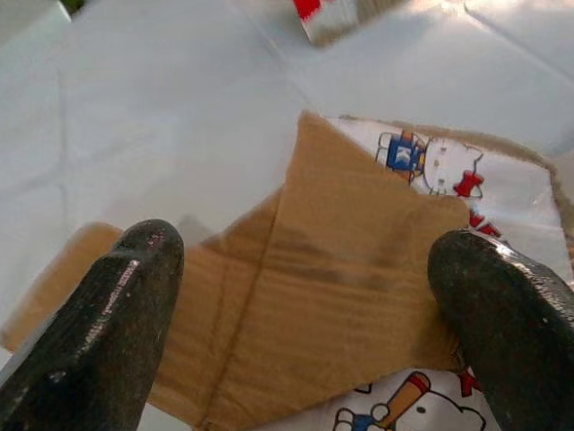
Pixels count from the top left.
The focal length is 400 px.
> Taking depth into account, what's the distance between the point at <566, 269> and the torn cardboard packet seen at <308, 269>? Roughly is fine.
About 69 mm.
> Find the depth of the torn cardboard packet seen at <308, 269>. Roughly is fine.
About 109 mm.
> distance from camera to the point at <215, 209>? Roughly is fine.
About 145 mm.
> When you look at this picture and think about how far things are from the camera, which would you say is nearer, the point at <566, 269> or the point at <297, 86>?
The point at <566, 269>.
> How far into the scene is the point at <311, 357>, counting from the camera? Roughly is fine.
About 95 mm.
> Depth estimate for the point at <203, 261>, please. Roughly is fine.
About 112 mm.
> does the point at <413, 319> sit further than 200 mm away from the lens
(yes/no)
No.
